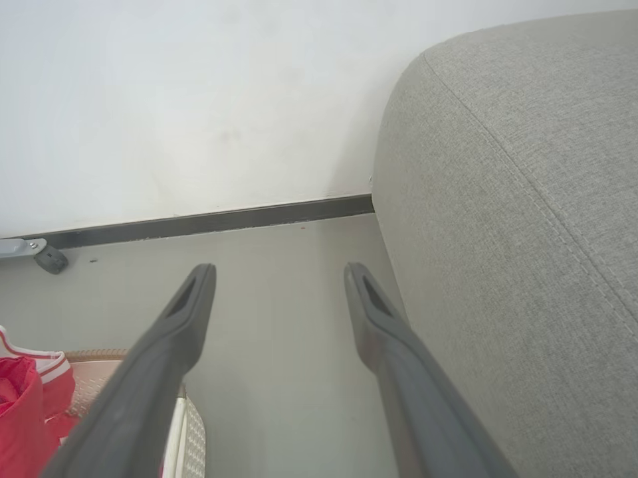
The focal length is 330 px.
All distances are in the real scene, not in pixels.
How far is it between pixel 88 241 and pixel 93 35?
0.434m

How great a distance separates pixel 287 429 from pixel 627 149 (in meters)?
0.442

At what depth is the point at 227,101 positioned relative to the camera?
0.506m

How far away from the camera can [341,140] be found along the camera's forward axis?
0.567m

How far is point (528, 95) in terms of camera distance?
10.24 inches

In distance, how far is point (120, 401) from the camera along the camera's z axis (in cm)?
5.9

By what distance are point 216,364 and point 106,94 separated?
0.453 meters

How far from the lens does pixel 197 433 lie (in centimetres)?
35.4

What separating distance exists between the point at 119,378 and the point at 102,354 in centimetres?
36.1

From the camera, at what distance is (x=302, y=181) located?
619 millimetres

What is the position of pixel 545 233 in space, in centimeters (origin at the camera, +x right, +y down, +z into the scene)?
(13.0, -0.3, 19.3)

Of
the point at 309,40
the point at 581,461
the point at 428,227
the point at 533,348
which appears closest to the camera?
the point at 581,461

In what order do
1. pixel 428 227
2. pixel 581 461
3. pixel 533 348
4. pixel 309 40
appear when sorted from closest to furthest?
pixel 581 461 → pixel 533 348 → pixel 428 227 → pixel 309 40

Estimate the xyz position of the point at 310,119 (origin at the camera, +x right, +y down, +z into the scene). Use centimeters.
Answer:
(-1.4, -19.3, 53.7)

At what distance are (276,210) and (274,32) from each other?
1.004ft

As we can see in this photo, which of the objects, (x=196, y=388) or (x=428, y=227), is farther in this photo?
(x=196, y=388)

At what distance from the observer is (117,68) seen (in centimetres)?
45.7

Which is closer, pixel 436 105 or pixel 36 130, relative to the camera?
pixel 436 105

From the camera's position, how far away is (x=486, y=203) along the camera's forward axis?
0.236 meters

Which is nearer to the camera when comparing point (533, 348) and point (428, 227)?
point (533, 348)

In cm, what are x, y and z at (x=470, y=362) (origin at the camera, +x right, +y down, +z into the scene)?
(11.0, 9.0, 23.5)

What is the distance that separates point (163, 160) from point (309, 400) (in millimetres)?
473

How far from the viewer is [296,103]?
518mm
